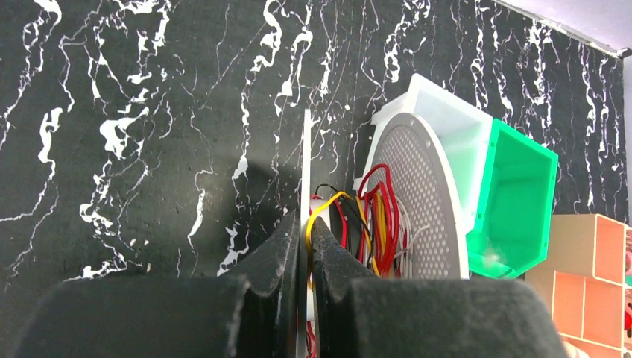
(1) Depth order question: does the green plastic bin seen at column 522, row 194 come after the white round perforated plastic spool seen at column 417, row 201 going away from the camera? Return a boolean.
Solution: True
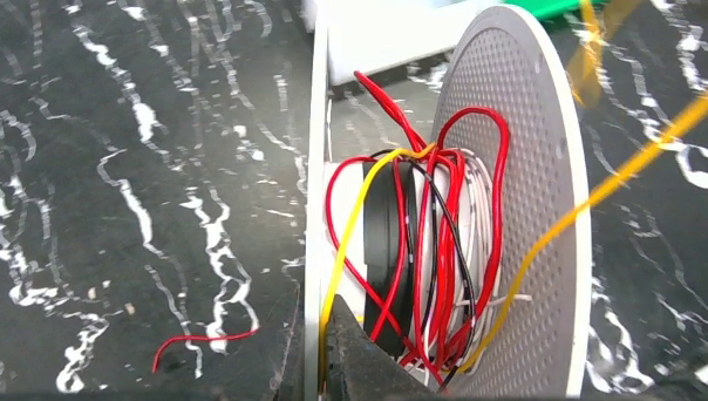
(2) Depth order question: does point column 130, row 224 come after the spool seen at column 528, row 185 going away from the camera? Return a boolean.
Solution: True
